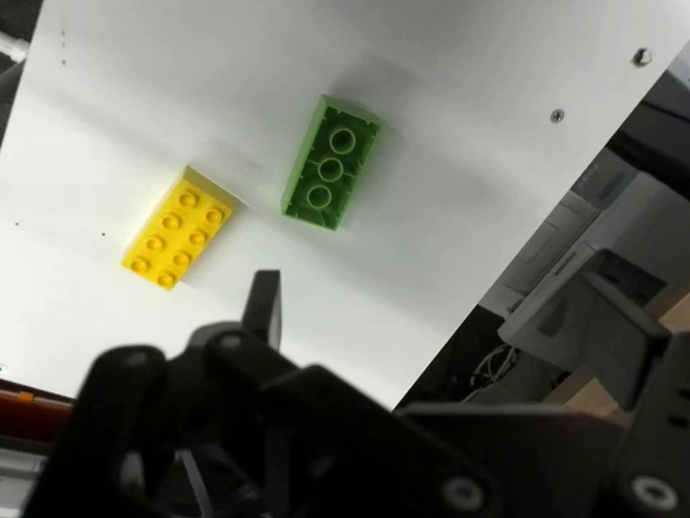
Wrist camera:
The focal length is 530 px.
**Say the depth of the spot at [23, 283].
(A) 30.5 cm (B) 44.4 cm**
A

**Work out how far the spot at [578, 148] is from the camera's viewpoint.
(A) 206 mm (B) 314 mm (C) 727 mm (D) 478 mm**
B

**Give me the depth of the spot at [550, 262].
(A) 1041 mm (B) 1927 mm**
A

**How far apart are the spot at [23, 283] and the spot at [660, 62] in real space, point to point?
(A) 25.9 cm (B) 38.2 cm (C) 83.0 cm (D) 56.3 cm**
B

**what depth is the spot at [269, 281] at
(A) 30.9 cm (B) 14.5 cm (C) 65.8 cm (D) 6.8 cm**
B

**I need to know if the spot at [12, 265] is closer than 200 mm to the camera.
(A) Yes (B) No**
B

